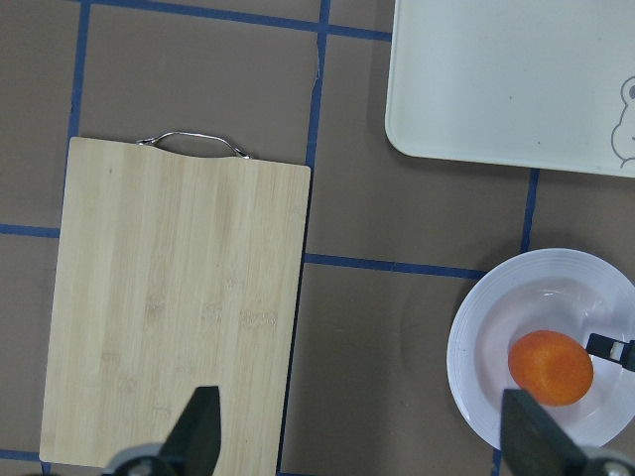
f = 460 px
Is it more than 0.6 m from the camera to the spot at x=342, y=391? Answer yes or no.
No
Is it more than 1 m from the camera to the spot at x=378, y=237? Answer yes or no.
No
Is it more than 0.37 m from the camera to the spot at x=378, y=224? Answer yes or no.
Yes
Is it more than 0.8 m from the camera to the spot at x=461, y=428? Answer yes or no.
No
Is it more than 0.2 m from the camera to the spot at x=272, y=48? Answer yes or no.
Yes
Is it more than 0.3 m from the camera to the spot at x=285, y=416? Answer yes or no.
Yes
